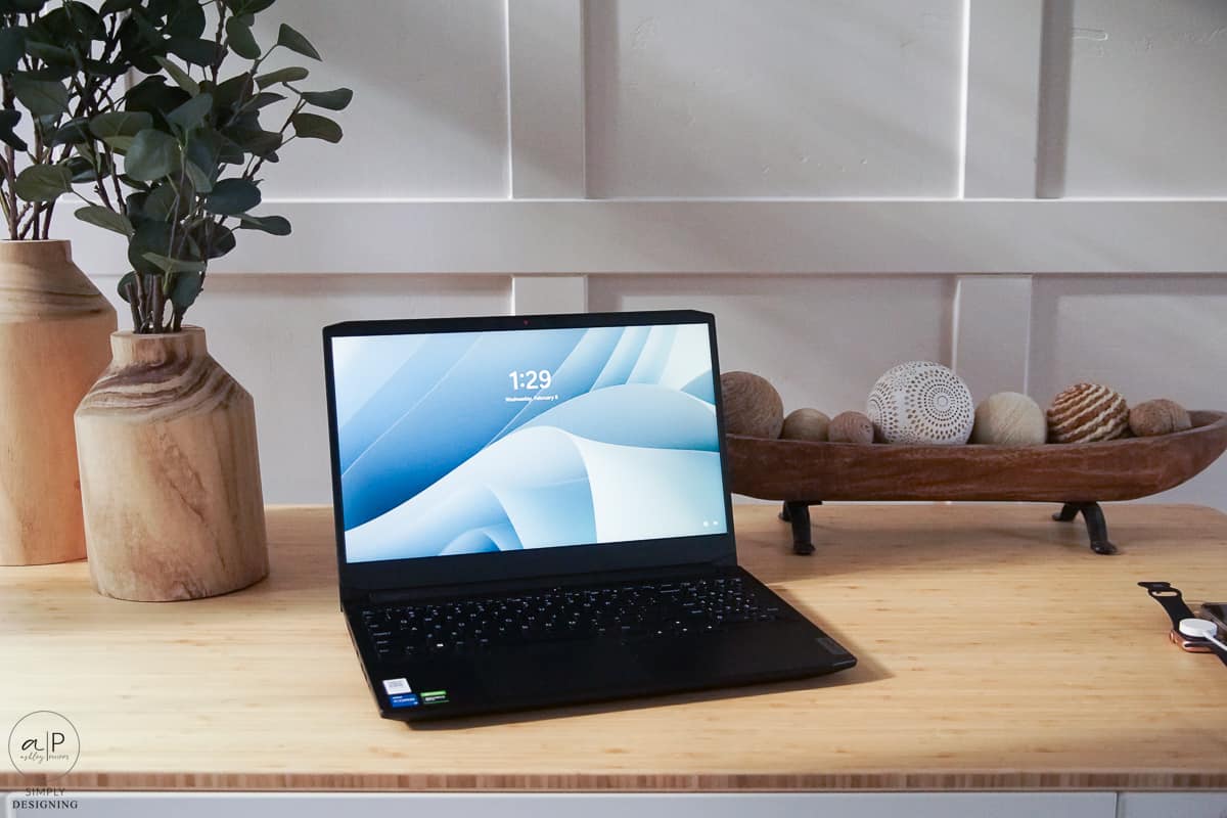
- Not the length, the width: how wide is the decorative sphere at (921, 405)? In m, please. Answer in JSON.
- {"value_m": 0.10}
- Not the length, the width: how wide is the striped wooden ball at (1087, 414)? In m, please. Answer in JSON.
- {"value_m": 0.08}
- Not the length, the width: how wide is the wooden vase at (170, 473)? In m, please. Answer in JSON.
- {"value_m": 0.15}
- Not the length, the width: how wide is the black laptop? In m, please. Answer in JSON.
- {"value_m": 0.40}
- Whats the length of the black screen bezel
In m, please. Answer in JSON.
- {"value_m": 0.34}
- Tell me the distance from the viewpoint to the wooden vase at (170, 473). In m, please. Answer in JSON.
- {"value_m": 1.47}
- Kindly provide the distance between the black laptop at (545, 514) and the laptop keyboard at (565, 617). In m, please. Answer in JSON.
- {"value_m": 0.13}
